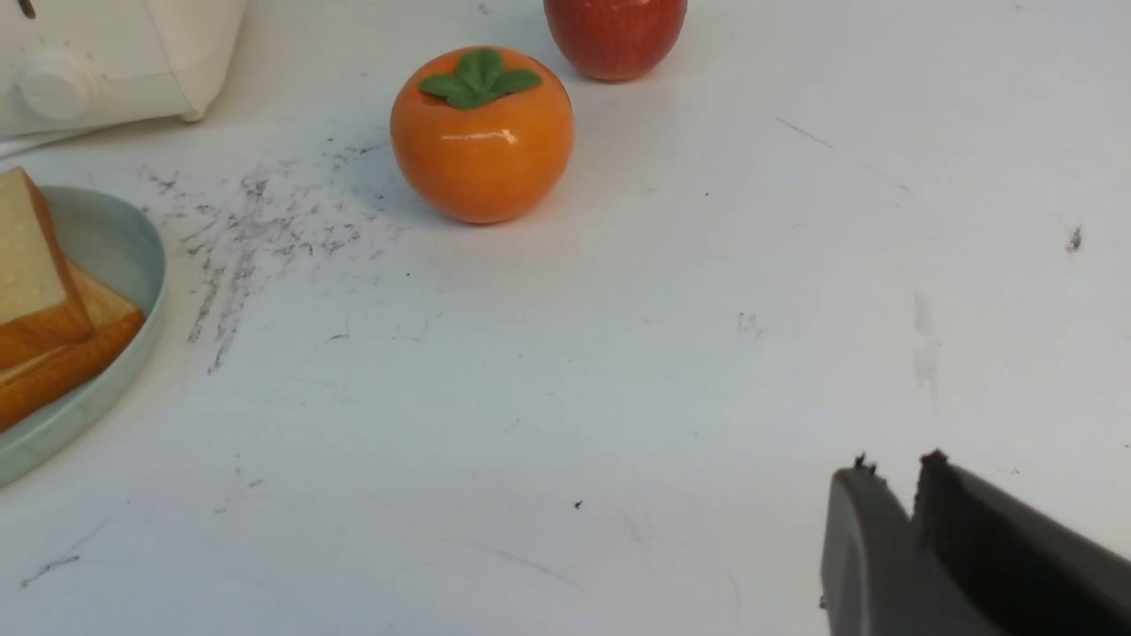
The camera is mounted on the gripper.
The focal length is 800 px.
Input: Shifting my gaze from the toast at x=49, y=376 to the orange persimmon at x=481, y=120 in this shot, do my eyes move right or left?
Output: Right
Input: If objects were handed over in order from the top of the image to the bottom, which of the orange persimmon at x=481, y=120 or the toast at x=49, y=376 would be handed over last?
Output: The toast
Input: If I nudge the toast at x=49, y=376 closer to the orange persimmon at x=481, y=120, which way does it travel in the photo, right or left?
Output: Right
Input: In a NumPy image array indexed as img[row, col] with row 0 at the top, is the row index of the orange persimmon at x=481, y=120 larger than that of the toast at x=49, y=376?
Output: No
